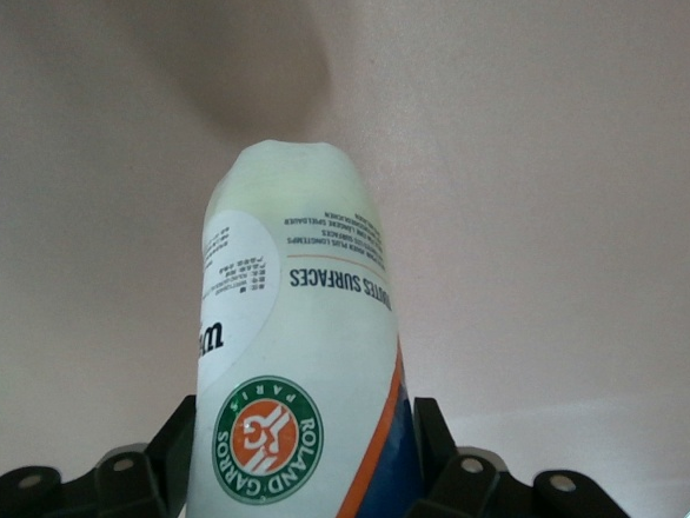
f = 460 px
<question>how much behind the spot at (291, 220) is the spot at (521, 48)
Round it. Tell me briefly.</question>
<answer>Approximately 4 inches.</answer>
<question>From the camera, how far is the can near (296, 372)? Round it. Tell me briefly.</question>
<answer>That's 5 inches.</answer>
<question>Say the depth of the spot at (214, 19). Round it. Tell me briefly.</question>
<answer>8 inches, roughly.</answer>
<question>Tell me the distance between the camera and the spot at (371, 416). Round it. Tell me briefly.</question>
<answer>Around 5 inches.</answer>
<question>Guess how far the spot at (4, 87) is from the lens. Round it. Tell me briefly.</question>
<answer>Close to 9 inches.</answer>
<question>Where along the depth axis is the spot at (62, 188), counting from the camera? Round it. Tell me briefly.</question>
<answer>The depth is 10 inches.</answer>
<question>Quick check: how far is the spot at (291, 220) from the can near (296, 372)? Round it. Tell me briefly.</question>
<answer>It comes to 2 inches.</answer>
